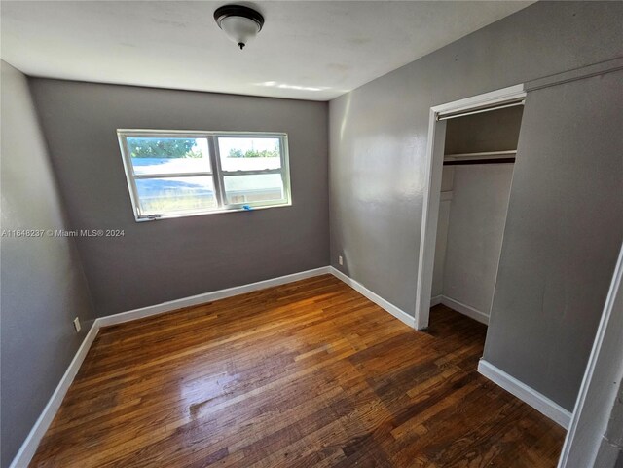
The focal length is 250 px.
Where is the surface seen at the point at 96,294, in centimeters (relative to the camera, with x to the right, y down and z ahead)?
(-222, 63, 254)

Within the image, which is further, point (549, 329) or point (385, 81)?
point (385, 81)

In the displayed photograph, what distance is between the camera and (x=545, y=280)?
1.45 metres

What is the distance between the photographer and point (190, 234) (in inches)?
110

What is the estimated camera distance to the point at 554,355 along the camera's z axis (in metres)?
1.47

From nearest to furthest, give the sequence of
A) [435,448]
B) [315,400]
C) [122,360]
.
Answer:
[435,448] < [315,400] < [122,360]

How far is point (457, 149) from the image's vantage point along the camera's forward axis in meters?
2.56

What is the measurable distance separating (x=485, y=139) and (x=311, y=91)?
1.82 m

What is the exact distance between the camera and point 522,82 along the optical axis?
1.40 meters

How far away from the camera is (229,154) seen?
113 inches

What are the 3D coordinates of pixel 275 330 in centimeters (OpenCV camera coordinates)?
(-36, 97, 247)

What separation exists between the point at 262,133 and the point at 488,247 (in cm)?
270

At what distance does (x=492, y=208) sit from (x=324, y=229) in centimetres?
199

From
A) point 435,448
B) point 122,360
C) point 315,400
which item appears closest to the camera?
point 435,448

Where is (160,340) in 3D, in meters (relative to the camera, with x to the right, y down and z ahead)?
(-1.47, 1.03, 2.38)

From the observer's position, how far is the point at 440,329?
7.85ft

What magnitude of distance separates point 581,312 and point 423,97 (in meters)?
1.74

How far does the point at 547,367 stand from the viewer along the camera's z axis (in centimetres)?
151

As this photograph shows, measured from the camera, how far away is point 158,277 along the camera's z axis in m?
2.75

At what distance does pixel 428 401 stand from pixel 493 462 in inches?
15.9

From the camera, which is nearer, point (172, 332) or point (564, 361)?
point (564, 361)

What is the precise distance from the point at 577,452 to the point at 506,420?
3.16 ft

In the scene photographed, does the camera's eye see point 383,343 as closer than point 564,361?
No
